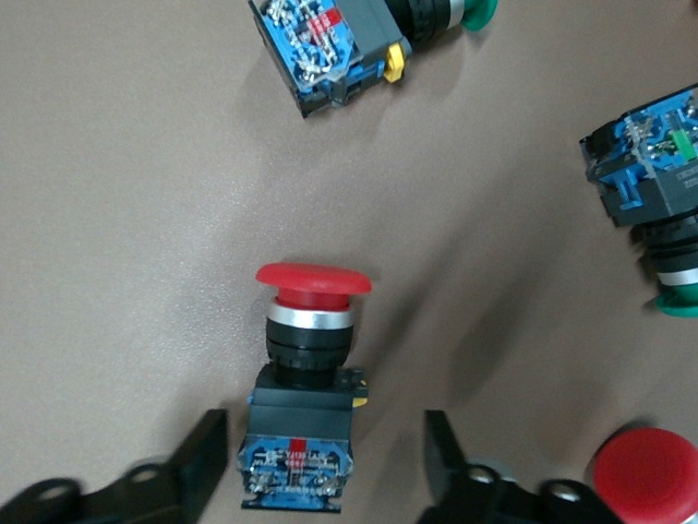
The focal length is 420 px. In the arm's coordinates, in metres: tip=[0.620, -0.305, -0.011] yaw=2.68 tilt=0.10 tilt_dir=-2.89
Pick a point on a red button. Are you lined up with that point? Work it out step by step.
Red button: at (305, 403)
Going straight down, the gripper lands at: (325, 426)
Error right in the picture ≈ -0.006 m
Error up in the picture ≈ 0.021 m
Picture right, in the arm's axes = (cos(yaw), sin(yaw)) = (cos(2.68), sin(2.68)) = (-0.895, 0.445)
Picture up, in the arm's axes = (-sin(yaw), cos(yaw)) = (-0.445, -0.895)
Move = error right × picture right + error up × picture up = -0.006 × (-0.895, 0.445) + 0.021 × (-0.445, -0.895) = (-0.004, -0.021) m
Target = tip + move = (0.620, -0.305) + (-0.004, -0.021) = (0.616, -0.326) m
Length of the move = √((-0.004)² + (-0.021)²) = 0.021 m
Lined up (within 0.02 m)? 0.021 ≥ 0.02, so no
